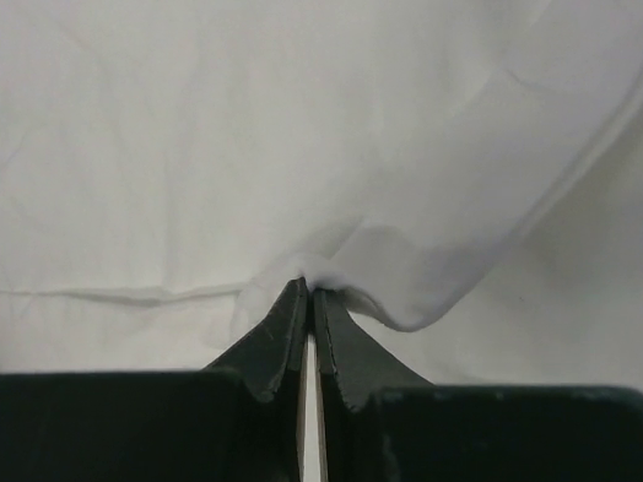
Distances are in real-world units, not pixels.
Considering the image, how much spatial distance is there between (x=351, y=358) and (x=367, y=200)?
10.2 cm

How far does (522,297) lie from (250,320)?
127 mm

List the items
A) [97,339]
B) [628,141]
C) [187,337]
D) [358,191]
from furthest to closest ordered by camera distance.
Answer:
1. [97,339]
2. [187,337]
3. [358,191]
4. [628,141]

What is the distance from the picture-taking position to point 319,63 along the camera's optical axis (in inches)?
6.70

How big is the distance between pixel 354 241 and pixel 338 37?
0.244ft

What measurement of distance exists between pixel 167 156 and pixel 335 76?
0.097 metres

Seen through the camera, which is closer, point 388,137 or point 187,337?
point 388,137

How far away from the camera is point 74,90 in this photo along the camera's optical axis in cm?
24.2

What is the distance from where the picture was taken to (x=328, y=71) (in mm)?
170

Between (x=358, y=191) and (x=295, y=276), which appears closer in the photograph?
(x=358, y=191)

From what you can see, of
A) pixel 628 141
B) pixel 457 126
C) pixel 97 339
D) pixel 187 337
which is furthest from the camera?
pixel 97 339

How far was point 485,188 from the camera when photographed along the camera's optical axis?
15.4 cm

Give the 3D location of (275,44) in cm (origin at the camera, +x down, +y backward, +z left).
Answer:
(-7.2, -17.6, 1.7)

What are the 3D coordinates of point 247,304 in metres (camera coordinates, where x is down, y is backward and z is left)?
(0.031, -0.232, 0.036)

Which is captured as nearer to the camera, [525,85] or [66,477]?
[66,477]

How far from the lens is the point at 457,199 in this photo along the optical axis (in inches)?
6.31

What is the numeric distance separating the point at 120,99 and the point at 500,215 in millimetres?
179

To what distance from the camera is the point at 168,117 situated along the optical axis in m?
0.216

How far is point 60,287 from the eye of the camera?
1.054 feet

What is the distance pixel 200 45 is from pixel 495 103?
0.118m

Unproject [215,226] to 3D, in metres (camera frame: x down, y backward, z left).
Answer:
(-0.007, -0.226, 0.050)

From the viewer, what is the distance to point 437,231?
6.58 inches

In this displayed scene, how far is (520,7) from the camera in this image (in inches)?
5.28
